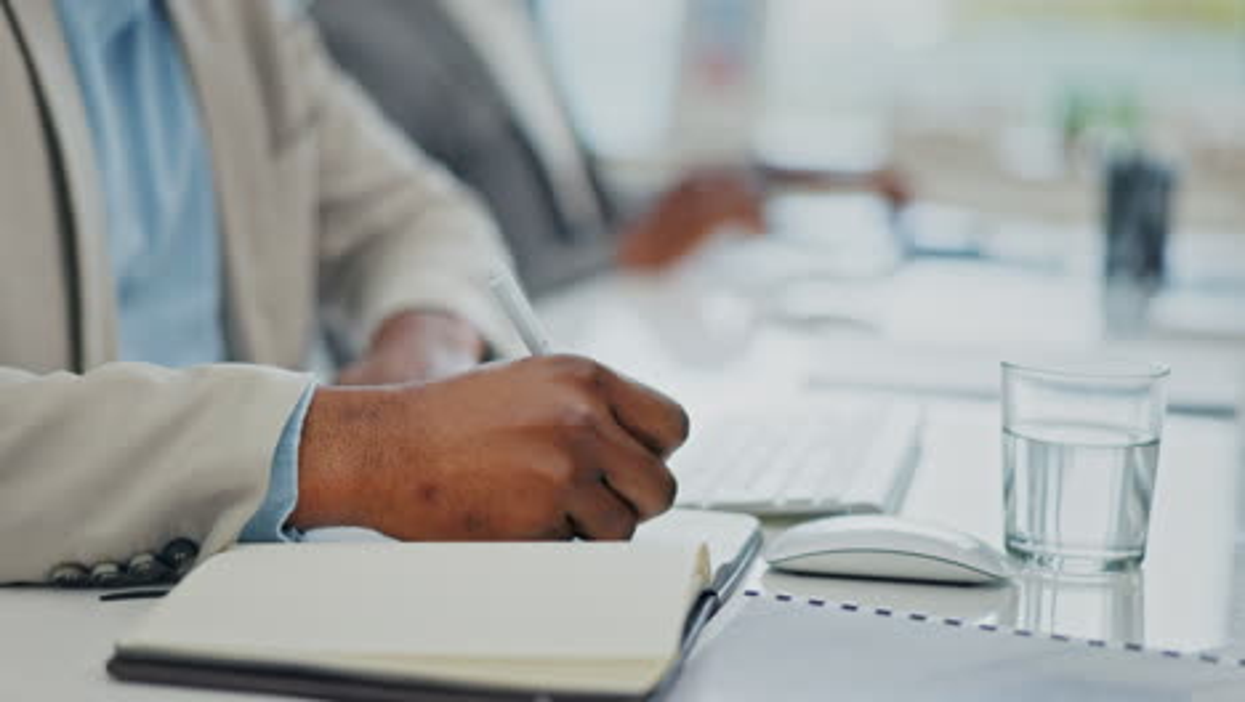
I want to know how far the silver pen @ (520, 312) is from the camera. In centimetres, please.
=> 113.3 centimetres
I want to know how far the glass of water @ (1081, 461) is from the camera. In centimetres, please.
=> 111.5 centimetres
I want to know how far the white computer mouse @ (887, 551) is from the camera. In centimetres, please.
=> 108.6 centimetres
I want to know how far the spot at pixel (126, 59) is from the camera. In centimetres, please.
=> 153.7 centimetres
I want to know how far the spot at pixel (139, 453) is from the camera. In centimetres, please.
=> 105.4 centimetres
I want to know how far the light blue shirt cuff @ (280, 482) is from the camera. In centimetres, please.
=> 104.9 centimetres
